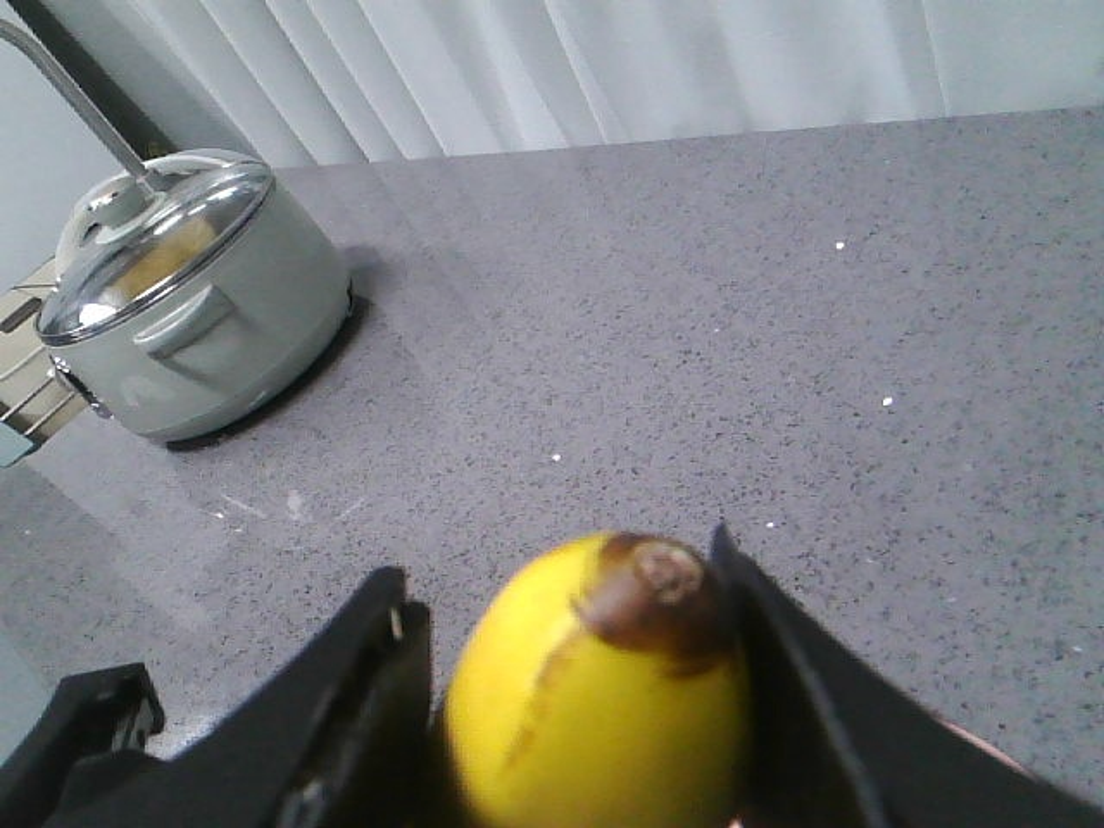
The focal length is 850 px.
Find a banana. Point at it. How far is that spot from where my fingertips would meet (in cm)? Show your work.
Where the fingertips would meet: at (568, 627), depth ~ 11.7 cm
Banana: at (595, 711), depth ~ 9.7 cm
Forward = object depth - fingertip depth = 9.7 - 11.7 = -2.0 cm
Right of the fingertips ~ 0.3 cm
Down from the fingertips ~ 0.4 cm
Total distance = sqrt(forward**2 + right**2 + down**2) = sqrt((-2.0)**2 + 0.3**2 + 0.4**2) = 2.1 cm
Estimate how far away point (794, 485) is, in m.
0.427
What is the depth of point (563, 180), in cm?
80.2
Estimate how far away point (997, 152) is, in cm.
54.3
